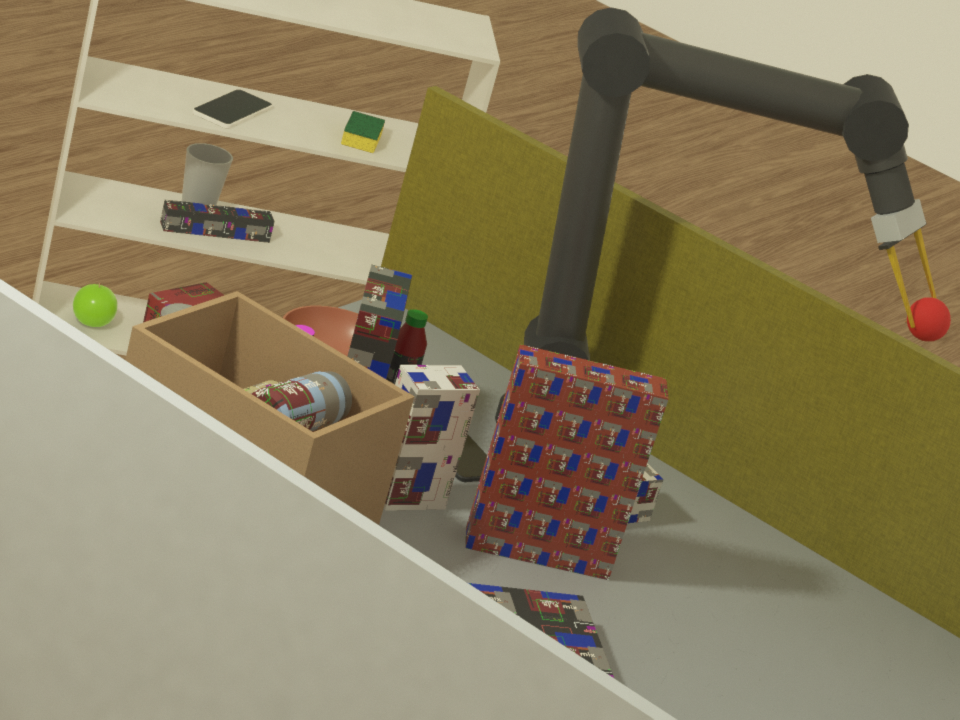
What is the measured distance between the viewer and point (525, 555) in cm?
333.4

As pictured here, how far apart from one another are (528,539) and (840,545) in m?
0.483

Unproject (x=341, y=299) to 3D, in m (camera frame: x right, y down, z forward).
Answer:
(-0.321, -0.140, 5.920)

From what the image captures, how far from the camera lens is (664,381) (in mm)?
3263

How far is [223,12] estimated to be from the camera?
24.123 ft

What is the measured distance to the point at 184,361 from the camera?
3.125m

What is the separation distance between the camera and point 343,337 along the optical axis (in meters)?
3.734

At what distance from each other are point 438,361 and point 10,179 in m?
2.524

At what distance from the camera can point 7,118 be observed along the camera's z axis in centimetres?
633.3

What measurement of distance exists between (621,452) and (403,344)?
0.452 metres

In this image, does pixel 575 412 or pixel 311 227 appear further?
pixel 311 227

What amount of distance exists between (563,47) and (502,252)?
13.586ft

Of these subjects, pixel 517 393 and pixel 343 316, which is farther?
pixel 343 316

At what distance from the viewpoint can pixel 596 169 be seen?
3444 mm

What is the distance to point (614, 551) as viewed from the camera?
3330 millimetres

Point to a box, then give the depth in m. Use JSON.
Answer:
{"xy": [565, 462], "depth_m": 3.270}

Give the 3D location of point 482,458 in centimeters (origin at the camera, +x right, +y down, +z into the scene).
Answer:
(0.3, 13.6, 353.6)

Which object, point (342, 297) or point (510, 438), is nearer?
point (510, 438)
